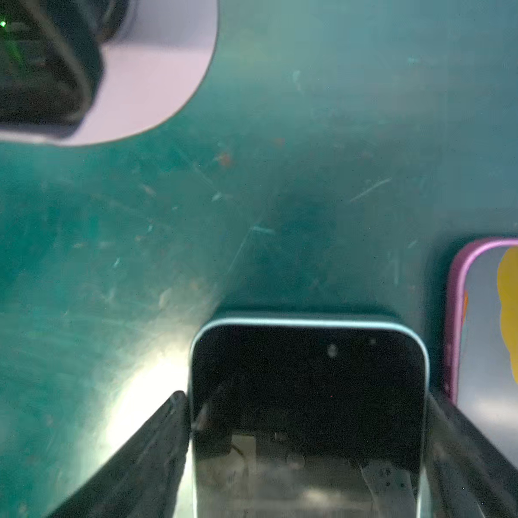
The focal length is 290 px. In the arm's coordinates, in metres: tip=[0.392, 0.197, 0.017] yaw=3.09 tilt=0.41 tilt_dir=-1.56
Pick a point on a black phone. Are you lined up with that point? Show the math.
Black phone: pixel (308, 391)
Spot straight below the gripper: (294, 405)
Offset right in the picture ≈ 0.004 m
Offset up in the picture ≈ 0.009 m
Picture right, in the arm's axes = (cos(yaw), sin(yaw)) = (cos(3.09), sin(3.09)) = (-0.999, 0.052)
Picture up, in the arm's axes = (-sin(yaw), cos(yaw)) = (-0.052, -0.999)
Move = offset right × picture right + offset up × picture up = 0.004 × (-0.999, 0.052) + 0.009 × (-0.052, -0.999) = (-0.004, -0.009) m
New position = tip + move = (0.392, 0.197) + (-0.004, -0.009) = (0.388, 0.188) m
Length of the move = √((-0.004)² + (-0.009)²) = 0.010 m
Lined up (within 0.02 m)? 0.010 < 0.02, so yes
